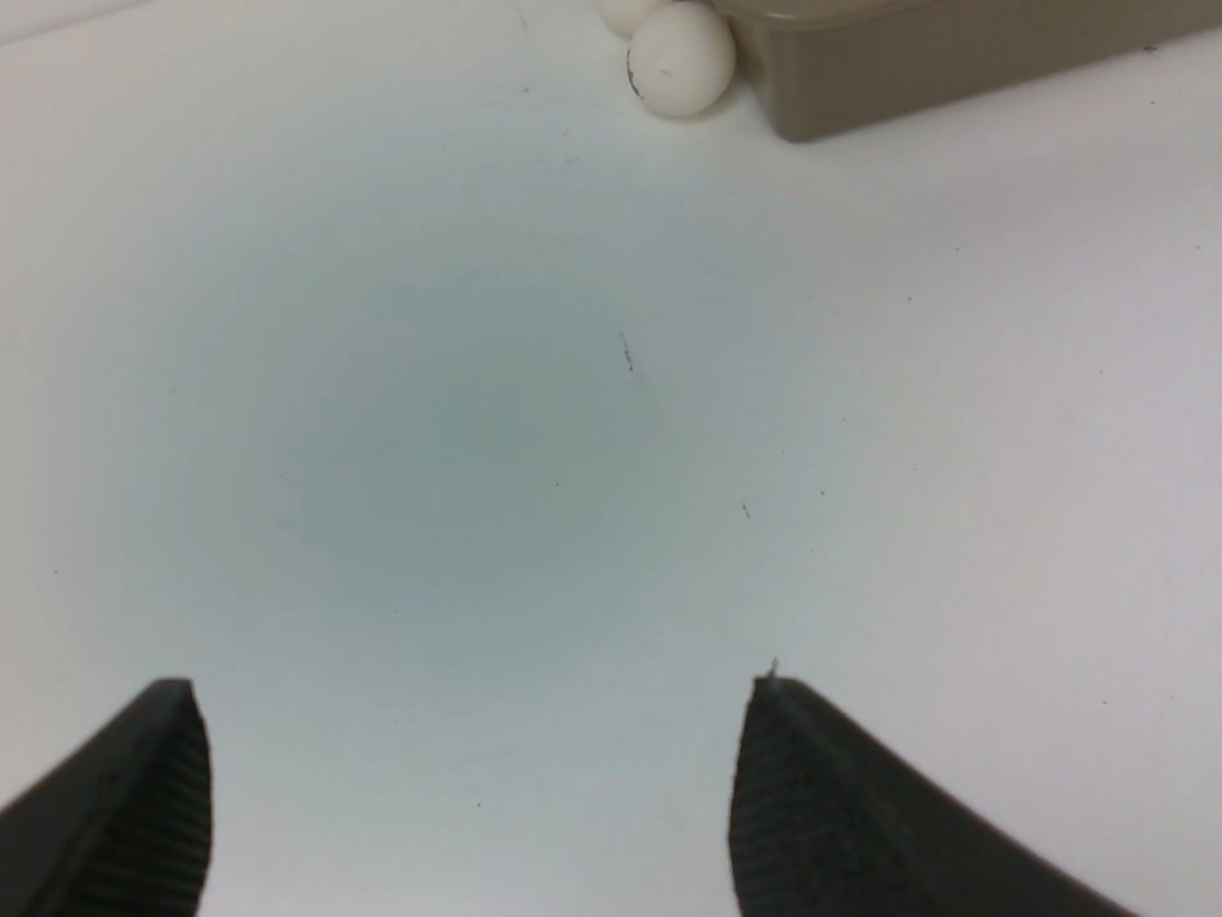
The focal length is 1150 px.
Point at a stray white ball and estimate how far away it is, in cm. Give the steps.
Position in the image: (680, 52)
Edge pixels: (628, 58), (735, 58)
Size in pixels = 735 - 628 = 107 px
Real size ≈ 3.8 cm
Distance = focal length * real size / size in pixels = 1150 * 3.8 / 107 = 40.8 cm
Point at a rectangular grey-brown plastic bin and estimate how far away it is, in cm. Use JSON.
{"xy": [850, 61], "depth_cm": 37.1}
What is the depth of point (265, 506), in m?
0.388
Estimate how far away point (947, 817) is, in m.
0.087
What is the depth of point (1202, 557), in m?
0.329
